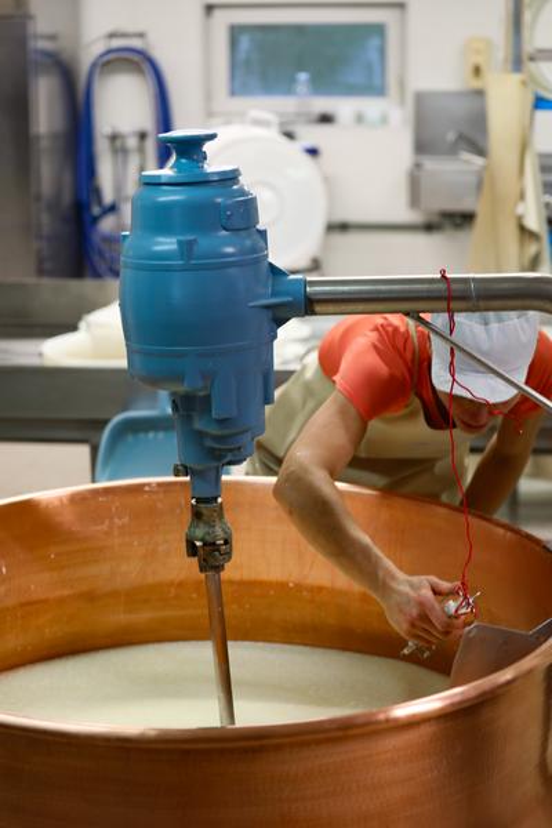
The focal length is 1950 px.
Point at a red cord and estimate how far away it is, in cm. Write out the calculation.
Location: (453, 445)
Edges: (445, 268), (464, 605)
Span in pixels = √((464 - 445)² + (605 - 268)²) = 338 px
Actual span ≈ 65.4 cm
Distance = focal length · actual span / span in pixels = 1950 · 65.4 / 338 = 377.3 cm
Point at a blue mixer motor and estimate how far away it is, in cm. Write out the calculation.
Location: (203, 307)
Edges: (186, 130), (220, 491)
Span in pixels = √((220 - 186)² + (491 - 130)²) = 363 px
Actual span ≈ 57.8 cm
Distance = focal length · actual span / span in pixels = 1950 · 57.8 / 363 = 310.5 cm
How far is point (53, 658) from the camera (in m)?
4.292
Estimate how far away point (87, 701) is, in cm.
420.4
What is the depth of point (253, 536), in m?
4.245
